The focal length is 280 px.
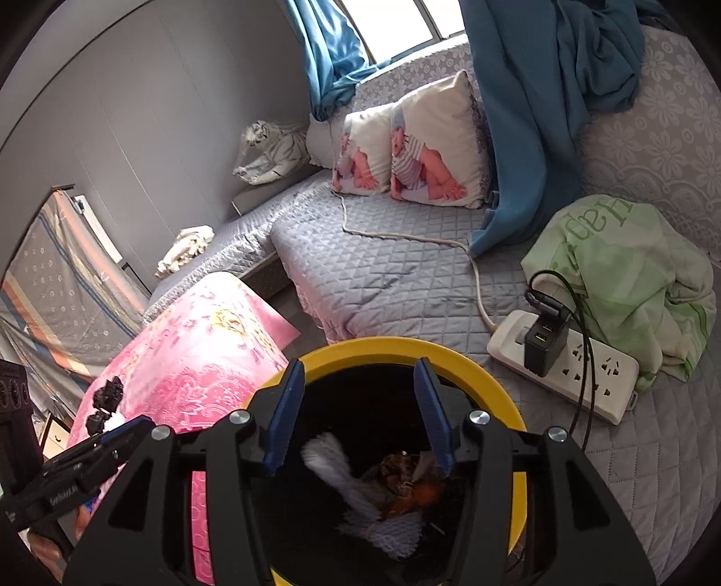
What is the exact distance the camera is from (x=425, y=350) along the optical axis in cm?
24.7

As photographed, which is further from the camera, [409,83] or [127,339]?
[127,339]

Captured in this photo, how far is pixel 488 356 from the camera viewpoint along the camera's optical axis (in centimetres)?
31.3

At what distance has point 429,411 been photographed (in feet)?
0.299

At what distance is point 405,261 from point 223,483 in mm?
547

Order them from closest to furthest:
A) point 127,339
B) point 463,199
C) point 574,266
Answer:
point 574,266, point 463,199, point 127,339

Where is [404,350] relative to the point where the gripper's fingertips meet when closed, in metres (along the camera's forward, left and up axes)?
(0.128, -0.041, -0.018)

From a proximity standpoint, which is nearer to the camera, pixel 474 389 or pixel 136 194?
pixel 474 389

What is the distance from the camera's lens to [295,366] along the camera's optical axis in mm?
114

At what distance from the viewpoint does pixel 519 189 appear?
45.7cm

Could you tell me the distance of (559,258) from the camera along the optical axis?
0.301 m

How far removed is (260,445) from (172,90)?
102.68 inches

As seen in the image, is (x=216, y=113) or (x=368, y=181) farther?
(x=216, y=113)

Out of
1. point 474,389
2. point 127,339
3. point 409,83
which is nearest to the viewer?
point 474,389

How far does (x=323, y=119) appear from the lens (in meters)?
1.481

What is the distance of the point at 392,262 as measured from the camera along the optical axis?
57.9 cm

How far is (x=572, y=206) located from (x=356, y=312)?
44.7cm

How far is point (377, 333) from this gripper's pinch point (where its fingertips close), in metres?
0.323

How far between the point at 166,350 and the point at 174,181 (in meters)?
2.041

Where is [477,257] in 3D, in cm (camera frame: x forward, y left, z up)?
(46.7, -21.1, 6.4)

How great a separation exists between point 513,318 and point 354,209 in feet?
2.403

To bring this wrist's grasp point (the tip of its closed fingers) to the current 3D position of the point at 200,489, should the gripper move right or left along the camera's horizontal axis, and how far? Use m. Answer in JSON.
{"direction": "left", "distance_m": 0.154}

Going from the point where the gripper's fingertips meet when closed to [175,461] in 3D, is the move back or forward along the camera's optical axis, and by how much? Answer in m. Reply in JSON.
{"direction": "back", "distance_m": 0.076}

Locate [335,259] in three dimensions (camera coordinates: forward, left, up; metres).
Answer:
(0.683, 0.063, 0.082)

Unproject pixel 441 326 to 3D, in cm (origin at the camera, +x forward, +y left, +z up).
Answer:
(38.6, -11.7, -4.8)

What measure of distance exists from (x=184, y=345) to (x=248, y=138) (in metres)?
1.783

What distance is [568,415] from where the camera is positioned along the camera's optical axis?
20.6 centimetres
